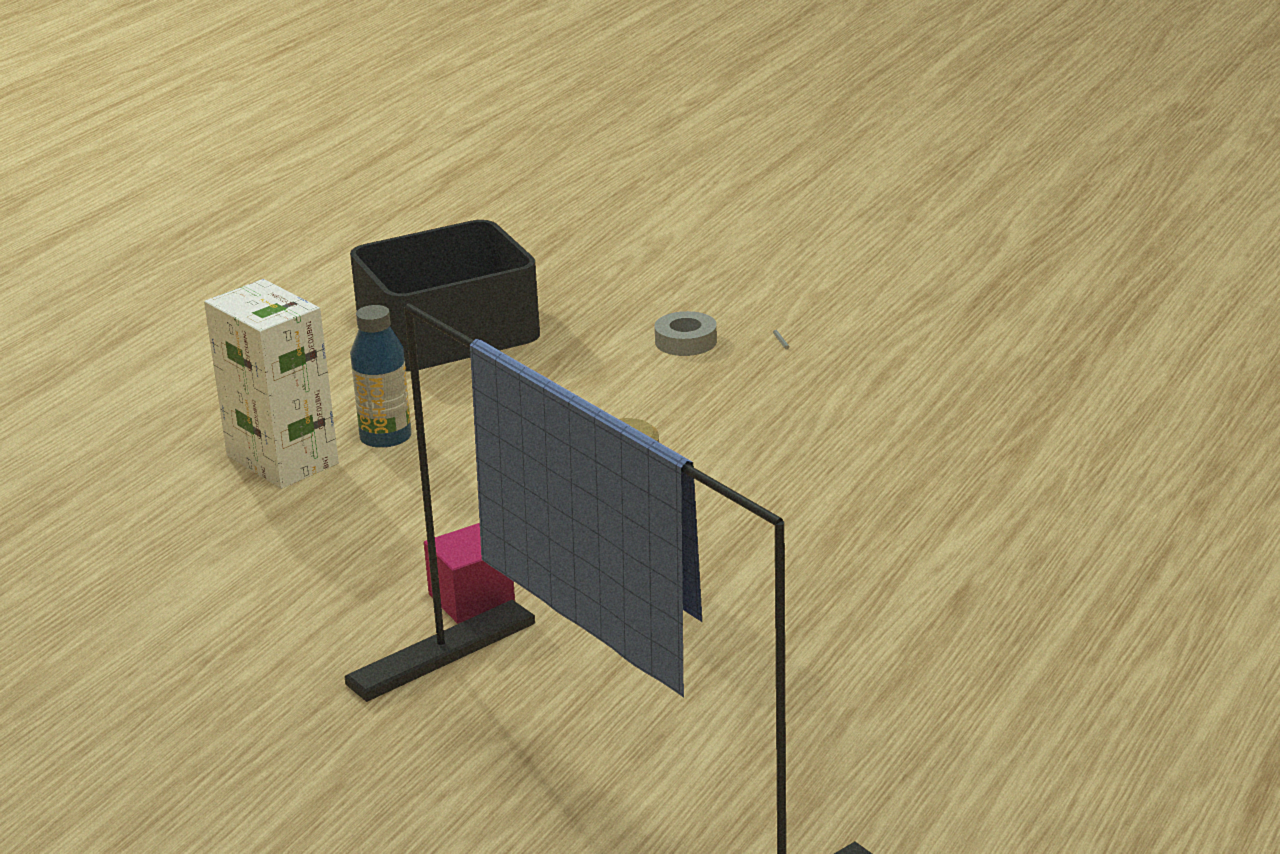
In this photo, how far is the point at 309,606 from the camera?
1786 mm

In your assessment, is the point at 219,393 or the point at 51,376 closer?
the point at 219,393

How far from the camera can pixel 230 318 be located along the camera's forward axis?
6.267 feet

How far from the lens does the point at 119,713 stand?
1665 millimetres

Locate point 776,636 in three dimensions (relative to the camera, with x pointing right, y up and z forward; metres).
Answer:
(0.083, -0.128, 1.330)

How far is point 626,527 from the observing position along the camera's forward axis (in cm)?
141.8

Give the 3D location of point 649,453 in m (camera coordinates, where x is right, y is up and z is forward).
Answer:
(0.006, -0.017, 1.371)

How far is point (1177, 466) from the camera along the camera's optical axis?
6.339ft

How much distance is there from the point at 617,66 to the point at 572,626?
1326mm

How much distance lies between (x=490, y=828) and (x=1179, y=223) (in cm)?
121.9

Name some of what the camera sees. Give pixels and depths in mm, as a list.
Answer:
- block [466, 575]: 1738 mm
- bottle [379, 380]: 1982 mm

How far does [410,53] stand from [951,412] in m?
1.231

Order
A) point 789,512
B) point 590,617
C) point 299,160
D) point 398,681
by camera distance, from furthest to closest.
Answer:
point 299,160 > point 789,512 > point 398,681 > point 590,617

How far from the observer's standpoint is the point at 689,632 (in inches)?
68.21

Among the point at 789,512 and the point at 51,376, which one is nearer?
the point at 789,512

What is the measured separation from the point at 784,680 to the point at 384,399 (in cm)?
74.5

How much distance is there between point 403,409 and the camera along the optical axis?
200.9 cm

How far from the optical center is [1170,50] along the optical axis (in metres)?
2.882
